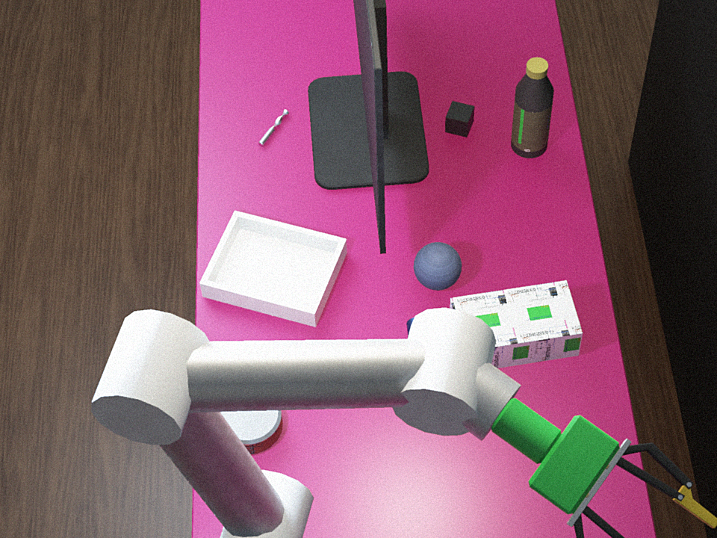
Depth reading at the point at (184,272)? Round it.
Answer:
Depth: 2.9 m.
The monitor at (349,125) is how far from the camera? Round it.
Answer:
Depth: 2.2 m.
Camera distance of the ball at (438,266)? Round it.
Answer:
Maybe 1.9 m.
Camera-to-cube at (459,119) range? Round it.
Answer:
2.1 m from the camera.
